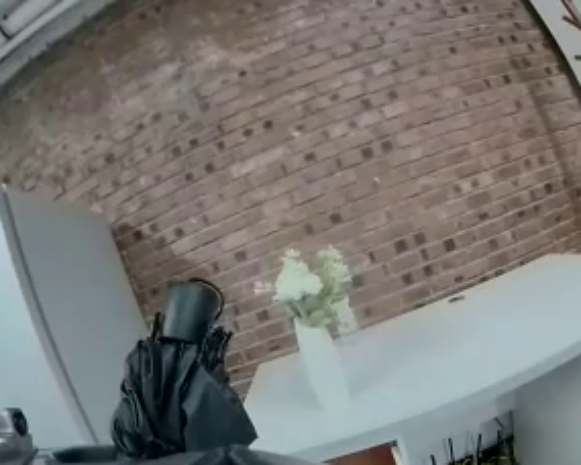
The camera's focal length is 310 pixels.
Q1. Which is the more faraway one, pixel 398,372 or pixel 400,335?
A1. pixel 400,335

Q2. What distance is pixel 459,264 from the camera at? Report lengths in metres. Number only.
A2. 1.090

Q3. At what distance from the camera does pixel 54,437 appear? Report lengths in metres. Number only.
A3. 0.442

